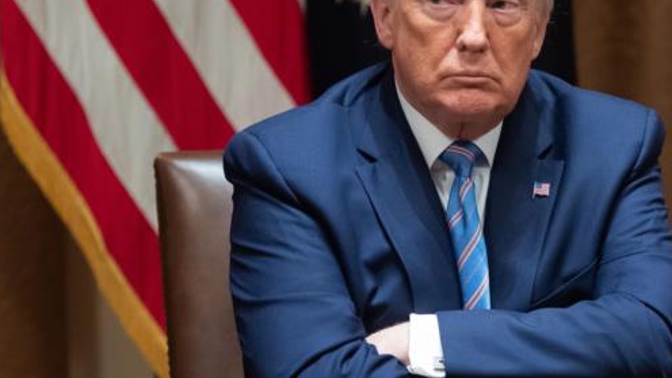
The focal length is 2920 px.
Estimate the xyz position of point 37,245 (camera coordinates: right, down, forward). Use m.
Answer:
(-0.73, 0.14, 7.12)

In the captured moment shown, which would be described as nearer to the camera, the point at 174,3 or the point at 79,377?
the point at 174,3

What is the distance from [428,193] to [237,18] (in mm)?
1861

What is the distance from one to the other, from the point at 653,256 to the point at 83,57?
2.03 metres

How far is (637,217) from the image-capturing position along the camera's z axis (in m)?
4.83

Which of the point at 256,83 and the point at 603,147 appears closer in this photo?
the point at 603,147

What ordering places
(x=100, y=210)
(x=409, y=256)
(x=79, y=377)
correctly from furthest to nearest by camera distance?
(x=79, y=377)
(x=100, y=210)
(x=409, y=256)

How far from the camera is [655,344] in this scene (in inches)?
175

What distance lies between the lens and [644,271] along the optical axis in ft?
15.3

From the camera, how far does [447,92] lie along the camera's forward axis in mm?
4736

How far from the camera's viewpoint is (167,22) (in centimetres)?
649

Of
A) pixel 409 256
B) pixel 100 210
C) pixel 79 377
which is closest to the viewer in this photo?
pixel 409 256

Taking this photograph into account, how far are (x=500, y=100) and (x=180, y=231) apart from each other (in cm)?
63

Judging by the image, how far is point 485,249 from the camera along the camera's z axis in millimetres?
4761

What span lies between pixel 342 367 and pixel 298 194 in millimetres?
477

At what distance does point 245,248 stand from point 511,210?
447 millimetres

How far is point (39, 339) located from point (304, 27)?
3.72 feet

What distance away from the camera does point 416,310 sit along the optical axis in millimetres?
4630

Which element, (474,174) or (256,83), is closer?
(474,174)

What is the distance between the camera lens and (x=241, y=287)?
15.2ft

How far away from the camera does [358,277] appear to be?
4.63 metres

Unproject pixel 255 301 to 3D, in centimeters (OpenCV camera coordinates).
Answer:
(-13, 17, 453)

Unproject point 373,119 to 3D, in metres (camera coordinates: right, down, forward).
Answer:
(0.06, -0.12, 4.89)
